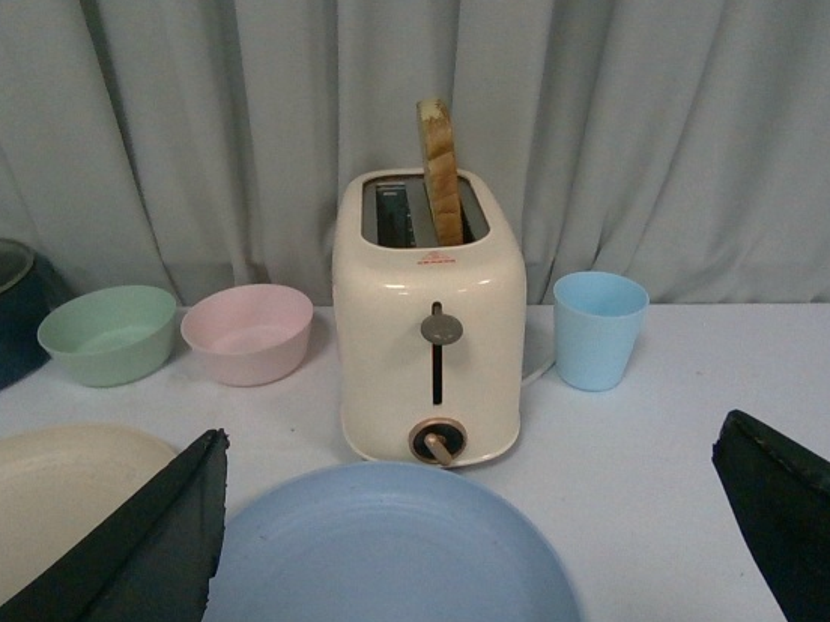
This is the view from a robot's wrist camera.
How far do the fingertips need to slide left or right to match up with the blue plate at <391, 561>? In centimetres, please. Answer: left: 1.3 centimetres
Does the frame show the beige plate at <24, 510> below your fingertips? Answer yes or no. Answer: yes
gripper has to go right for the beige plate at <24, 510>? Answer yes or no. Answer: no
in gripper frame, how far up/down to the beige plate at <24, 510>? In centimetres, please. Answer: down: 25.6 centimetres
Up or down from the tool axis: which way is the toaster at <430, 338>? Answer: down
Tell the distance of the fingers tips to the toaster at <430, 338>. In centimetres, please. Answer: 24.5 centimetres
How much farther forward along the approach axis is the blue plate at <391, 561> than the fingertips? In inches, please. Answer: 6.3 inches
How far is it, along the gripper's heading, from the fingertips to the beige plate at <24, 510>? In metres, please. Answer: 0.200 metres
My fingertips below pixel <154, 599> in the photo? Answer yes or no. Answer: no
